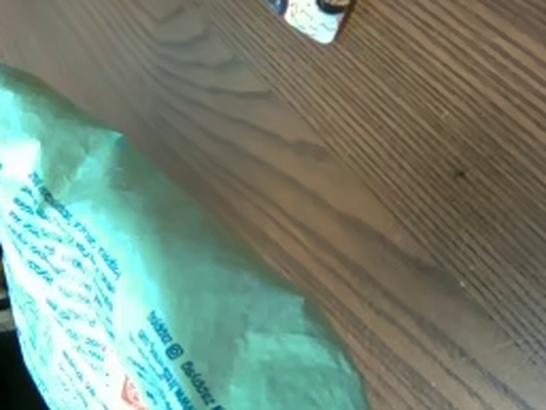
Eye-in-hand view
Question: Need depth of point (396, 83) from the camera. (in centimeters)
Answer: 26.2 centimeters

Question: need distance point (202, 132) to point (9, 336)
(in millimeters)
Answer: 174 millimeters

